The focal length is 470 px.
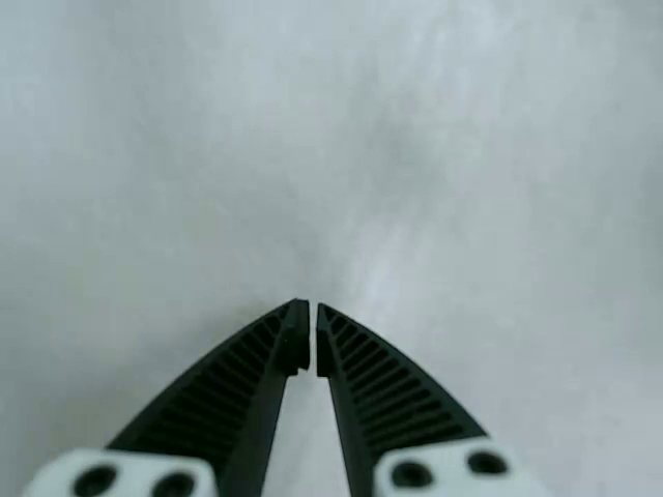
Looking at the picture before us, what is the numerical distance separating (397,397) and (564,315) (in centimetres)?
6.8

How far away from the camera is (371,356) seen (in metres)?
0.10

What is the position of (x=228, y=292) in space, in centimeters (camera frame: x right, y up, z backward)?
(-3.2, -1.4, -14.3)

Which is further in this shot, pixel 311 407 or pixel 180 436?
pixel 311 407

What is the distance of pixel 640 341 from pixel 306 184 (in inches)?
4.11

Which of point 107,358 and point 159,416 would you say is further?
point 107,358

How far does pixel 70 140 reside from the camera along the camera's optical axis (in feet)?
0.49

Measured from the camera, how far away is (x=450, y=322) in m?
0.14

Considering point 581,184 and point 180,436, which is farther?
point 581,184

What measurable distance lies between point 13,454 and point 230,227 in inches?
4.05

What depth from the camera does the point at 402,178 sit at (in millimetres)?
138

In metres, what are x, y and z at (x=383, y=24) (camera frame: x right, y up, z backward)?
(0.015, 0.066, -0.139)

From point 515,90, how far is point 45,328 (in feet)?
0.53

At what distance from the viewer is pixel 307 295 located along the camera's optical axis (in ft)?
0.46

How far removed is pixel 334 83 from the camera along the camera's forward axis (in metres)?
0.14

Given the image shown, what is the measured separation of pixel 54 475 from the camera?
0.222ft

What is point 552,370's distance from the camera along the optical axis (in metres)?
0.13

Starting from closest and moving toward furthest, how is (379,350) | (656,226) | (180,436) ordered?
1. (180,436)
2. (379,350)
3. (656,226)

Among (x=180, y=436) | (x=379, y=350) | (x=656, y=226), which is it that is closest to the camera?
(x=180, y=436)

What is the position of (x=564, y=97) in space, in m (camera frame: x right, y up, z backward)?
(0.066, 0.042, -0.133)

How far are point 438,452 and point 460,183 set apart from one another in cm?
8.4

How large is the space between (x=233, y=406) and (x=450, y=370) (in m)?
0.07

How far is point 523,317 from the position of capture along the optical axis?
0.13 m
